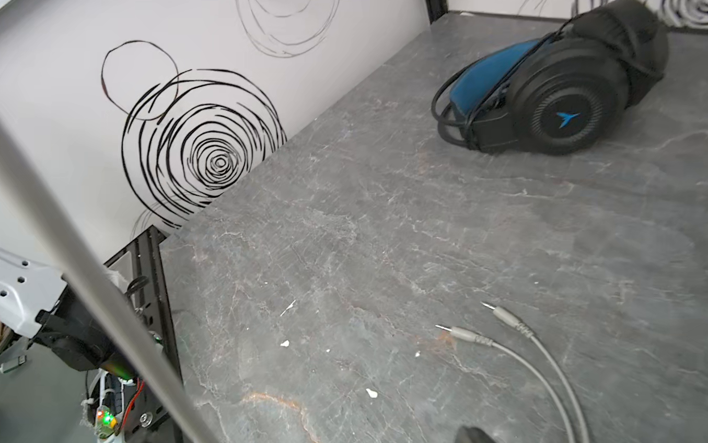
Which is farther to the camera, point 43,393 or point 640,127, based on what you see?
point 43,393

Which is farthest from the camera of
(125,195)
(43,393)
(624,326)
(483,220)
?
(125,195)

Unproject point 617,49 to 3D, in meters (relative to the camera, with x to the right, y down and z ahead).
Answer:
(0.237, -0.145, 0.368)

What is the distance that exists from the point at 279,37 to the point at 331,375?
57.4 cm

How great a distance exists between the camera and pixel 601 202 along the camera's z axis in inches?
14.52

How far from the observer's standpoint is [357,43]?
0.748 metres

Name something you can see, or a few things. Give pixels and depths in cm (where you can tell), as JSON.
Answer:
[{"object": "black headset", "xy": [565, 92], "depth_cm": 36.6}, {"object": "plugs", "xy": [466, 335], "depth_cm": 32.7}, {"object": "cable", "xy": [35, 178]}]

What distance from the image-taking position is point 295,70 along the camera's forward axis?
0.702 meters

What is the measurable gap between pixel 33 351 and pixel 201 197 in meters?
0.403

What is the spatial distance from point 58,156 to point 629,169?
0.786m

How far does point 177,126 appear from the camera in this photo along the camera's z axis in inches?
24.71

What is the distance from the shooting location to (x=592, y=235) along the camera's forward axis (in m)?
0.350

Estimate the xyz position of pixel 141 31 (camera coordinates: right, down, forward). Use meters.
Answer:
(-0.344, -0.286, 0.542)

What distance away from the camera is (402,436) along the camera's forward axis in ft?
0.950

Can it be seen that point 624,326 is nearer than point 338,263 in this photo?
Yes

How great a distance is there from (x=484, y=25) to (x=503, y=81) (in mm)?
283

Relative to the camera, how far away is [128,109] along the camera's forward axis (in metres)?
0.574

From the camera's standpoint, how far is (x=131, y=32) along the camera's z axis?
0.536 m
